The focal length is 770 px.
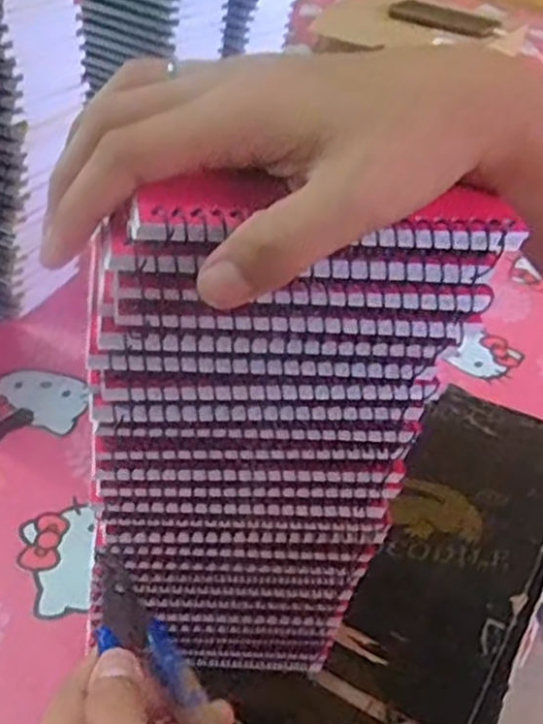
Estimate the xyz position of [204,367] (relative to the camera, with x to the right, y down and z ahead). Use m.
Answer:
(-0.025, 0.002, 0.283)

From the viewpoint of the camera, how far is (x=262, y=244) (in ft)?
0.752

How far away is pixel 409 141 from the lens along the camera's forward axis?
0.243 metres

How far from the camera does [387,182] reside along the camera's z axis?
0.796 ft

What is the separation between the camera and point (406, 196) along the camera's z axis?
9.72 inches

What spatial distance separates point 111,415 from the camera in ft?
0.950

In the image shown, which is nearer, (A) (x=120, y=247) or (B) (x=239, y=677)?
(A) (x=120, y=247)

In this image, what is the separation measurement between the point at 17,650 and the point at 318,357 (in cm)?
26.4

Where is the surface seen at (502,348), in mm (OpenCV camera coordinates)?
(206, -11, 726)

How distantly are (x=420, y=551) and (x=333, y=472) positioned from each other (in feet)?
0.719

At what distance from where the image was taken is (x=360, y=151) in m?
0.239

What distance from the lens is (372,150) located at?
0.240 metres

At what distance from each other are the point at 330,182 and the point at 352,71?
43 mm

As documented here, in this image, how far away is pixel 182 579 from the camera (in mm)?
370

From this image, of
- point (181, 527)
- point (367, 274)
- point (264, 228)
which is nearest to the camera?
point (264, 228)

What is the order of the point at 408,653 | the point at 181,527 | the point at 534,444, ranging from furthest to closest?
the point at 534,444, the point at 408,653, the point at 181,527

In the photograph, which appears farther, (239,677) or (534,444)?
(534,444)

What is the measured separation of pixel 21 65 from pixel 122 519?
37.5 cm

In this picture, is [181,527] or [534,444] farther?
[534,444]

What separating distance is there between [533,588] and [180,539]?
0.905 ft

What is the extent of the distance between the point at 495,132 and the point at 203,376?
0.415 ft

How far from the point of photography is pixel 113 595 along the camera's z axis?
1.057ft

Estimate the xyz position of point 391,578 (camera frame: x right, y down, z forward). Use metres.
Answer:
(0.075, 0.139, 0.498)
